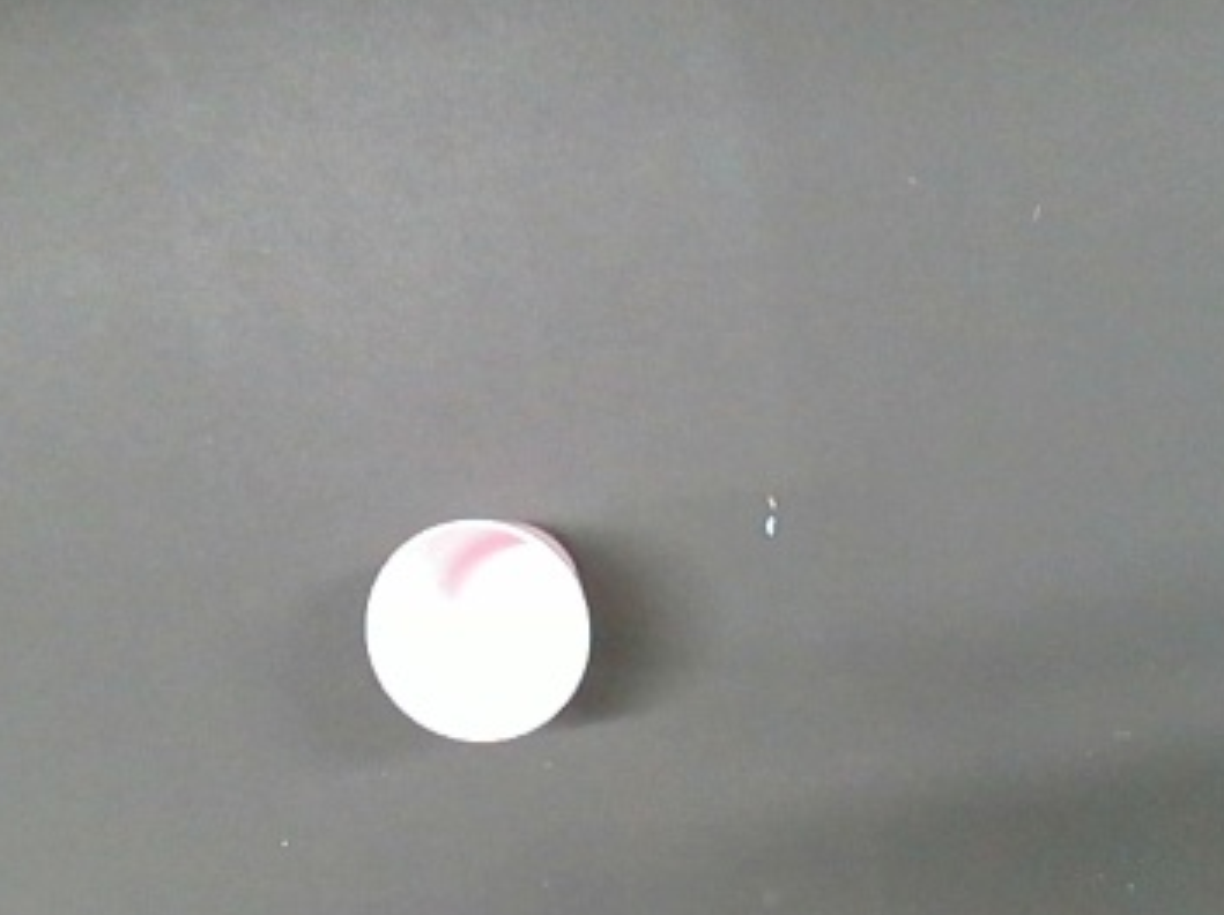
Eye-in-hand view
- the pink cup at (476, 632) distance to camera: 468 mm
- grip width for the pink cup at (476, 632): 80 mm
